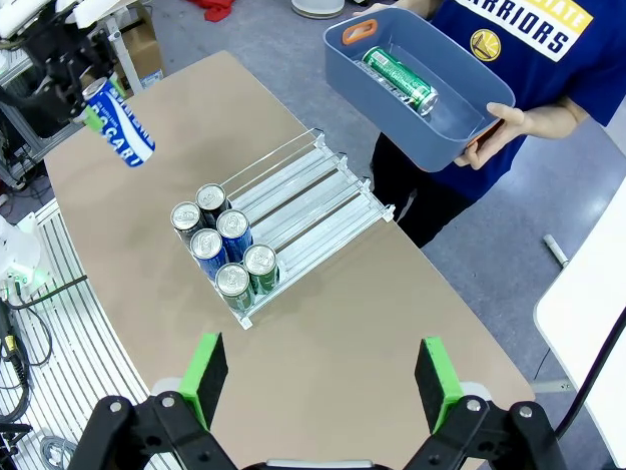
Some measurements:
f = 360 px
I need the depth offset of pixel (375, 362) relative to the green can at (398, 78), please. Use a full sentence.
The distance from the camera to pixel (375, 362) exceeds that to the green can at (398, 78) by 10.2 cm.

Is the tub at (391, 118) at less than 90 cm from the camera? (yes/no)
Yes

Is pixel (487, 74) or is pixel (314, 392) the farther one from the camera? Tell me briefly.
For pixel (487, 74) versus pixel (314, 392), the deeper object is pixel (314, 392).

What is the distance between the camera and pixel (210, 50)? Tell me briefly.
The range from the camera to pixel (210, 50) is 211.1 cm.

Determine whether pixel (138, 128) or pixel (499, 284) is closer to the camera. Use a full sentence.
Between pixel (138, 128) and pixel (499, 284), the one closer to the camera is pixel (138, 128).

